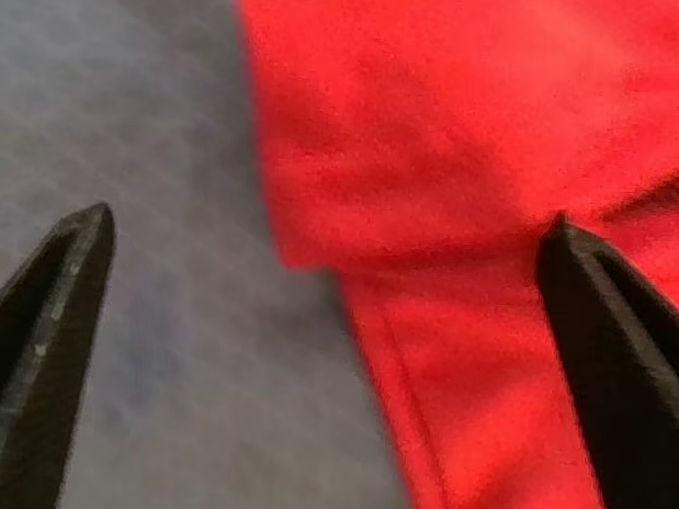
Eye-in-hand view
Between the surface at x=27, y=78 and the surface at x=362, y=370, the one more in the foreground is the surface at x=27, y=78.
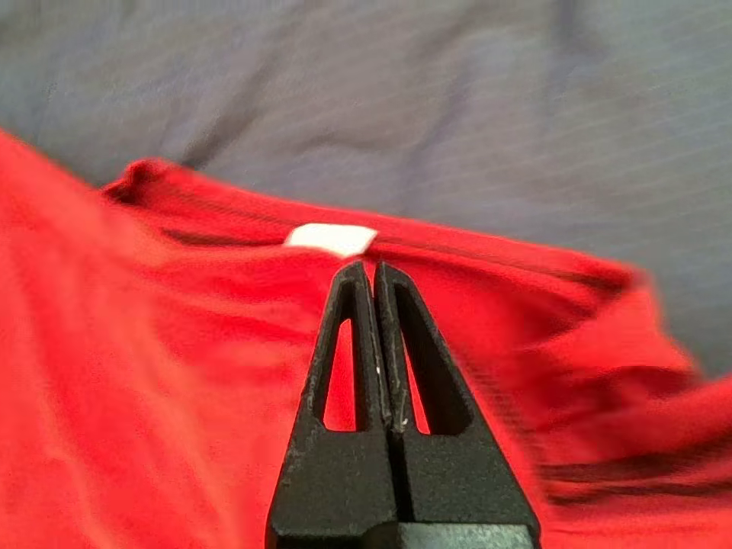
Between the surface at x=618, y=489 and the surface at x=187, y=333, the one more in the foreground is the surface at x=618, y=489.
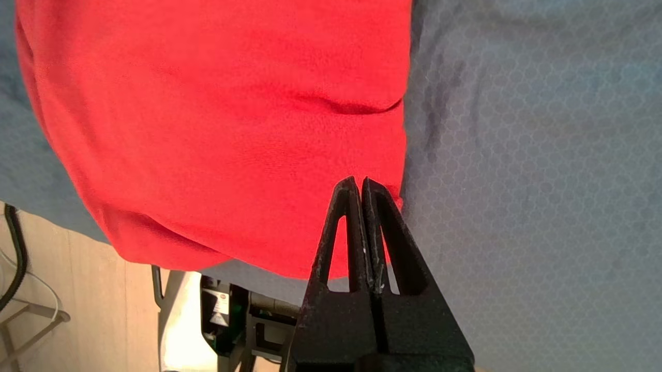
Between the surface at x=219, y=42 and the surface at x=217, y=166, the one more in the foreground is the surface at x=219, y=42.
